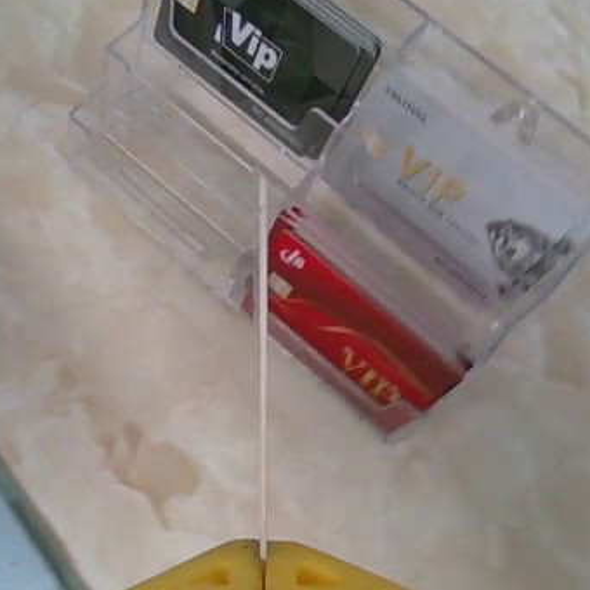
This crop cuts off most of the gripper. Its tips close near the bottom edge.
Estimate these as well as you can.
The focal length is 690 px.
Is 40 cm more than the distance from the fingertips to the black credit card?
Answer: Yep
